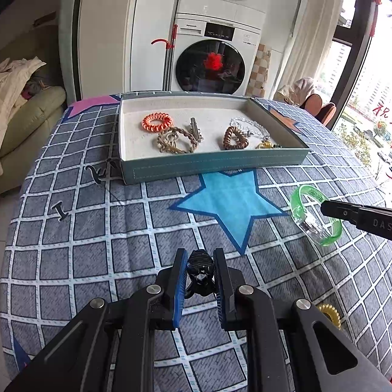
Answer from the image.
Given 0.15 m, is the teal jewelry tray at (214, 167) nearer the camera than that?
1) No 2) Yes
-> 1
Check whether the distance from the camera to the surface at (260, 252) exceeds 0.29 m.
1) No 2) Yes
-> 1
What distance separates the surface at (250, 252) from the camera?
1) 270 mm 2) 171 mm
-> 2
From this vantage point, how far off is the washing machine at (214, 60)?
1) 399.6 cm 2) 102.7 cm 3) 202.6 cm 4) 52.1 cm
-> 2
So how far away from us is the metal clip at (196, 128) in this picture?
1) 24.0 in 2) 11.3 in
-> 2
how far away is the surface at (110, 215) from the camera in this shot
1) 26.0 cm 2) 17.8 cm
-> 2
